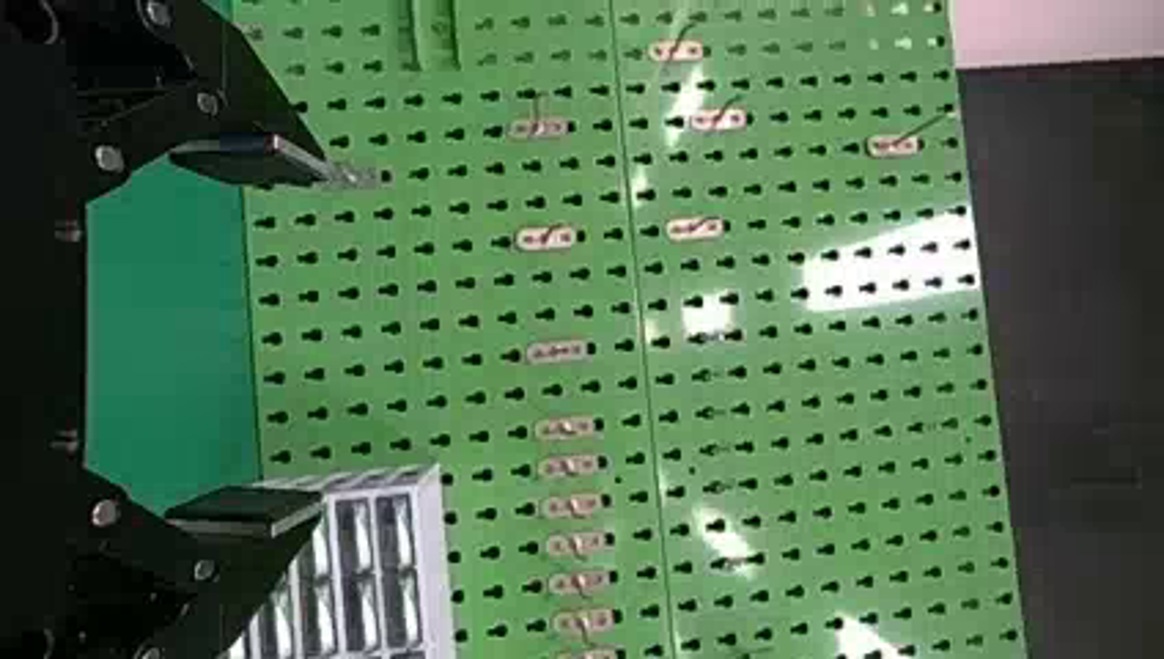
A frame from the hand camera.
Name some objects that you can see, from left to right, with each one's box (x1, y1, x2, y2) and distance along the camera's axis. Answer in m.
- white drawer organizer: [228, 467, 456, 659], 0.595 m
- green metal pegboard: [236, 0, 1024, 659], 0.795 m

